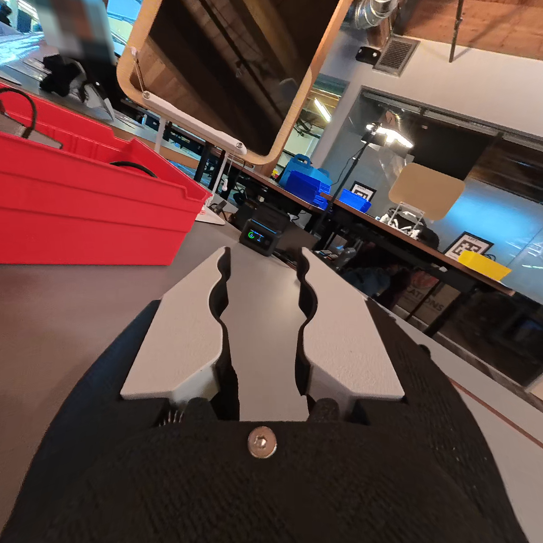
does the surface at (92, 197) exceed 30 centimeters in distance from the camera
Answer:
No.
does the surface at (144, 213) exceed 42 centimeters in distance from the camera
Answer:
No.
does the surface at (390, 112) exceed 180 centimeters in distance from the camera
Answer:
Yes.
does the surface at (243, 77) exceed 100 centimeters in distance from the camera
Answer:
No.
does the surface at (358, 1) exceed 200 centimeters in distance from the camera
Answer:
Yes.
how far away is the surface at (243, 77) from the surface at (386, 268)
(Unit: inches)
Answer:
64.9 inches.
